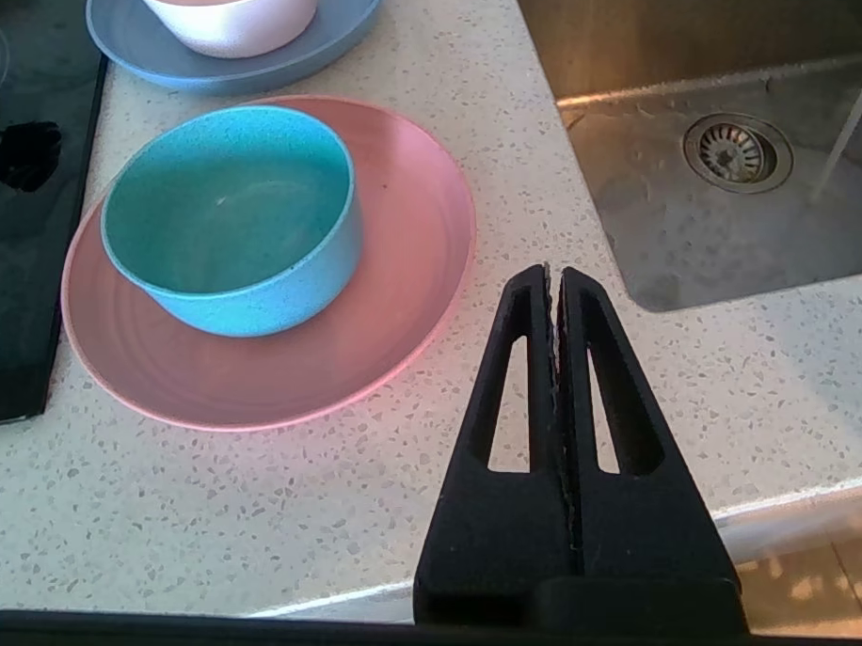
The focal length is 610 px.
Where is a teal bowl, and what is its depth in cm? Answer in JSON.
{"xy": [232, 235], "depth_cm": 32.7}
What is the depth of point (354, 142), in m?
0.36
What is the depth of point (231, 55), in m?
0.40
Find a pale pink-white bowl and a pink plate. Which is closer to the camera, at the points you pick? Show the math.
Pale pink-white bowl: pixel (236, 12), depth: about 36.9 cm
Pink plate: pixel (203, 381), depth: about 29.3 cm
Depths: 29.3 < 36.9
Answer: pink plate
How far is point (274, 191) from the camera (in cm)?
33.4
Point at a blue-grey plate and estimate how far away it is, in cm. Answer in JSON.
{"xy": [128, 31], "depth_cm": 39.8}
